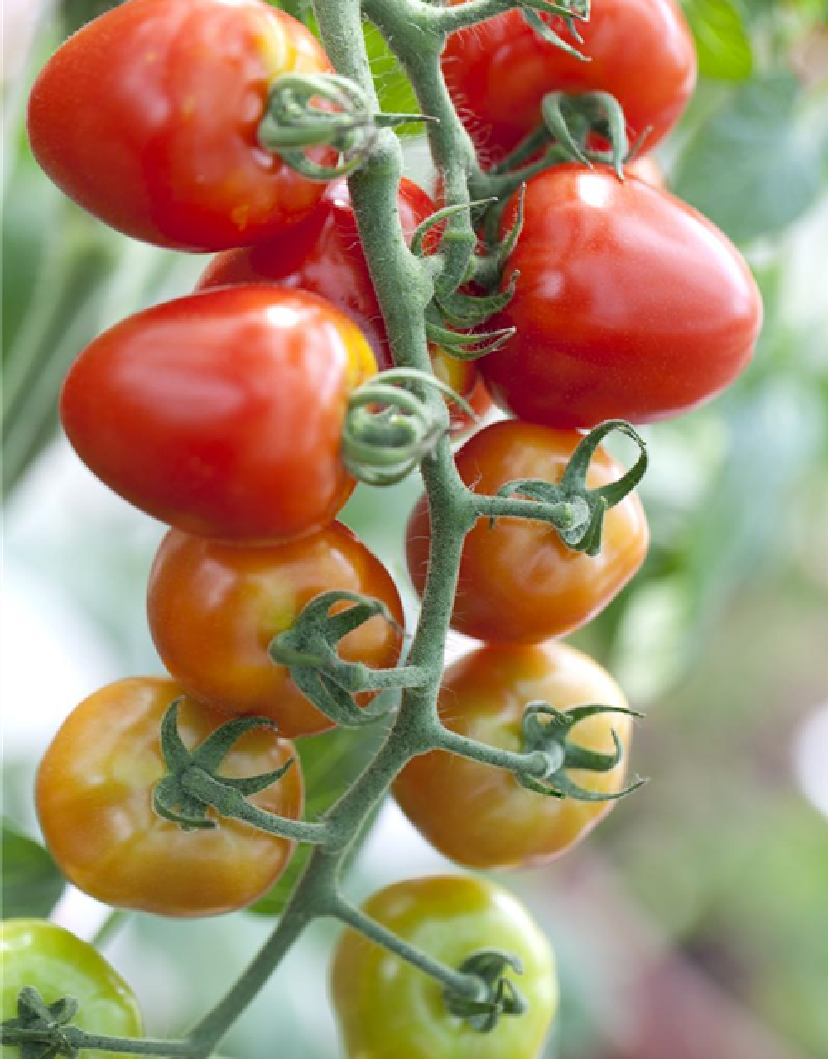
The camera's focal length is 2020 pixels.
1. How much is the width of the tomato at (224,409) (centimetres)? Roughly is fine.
3 cm.
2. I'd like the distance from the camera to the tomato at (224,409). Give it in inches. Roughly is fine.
11 in.
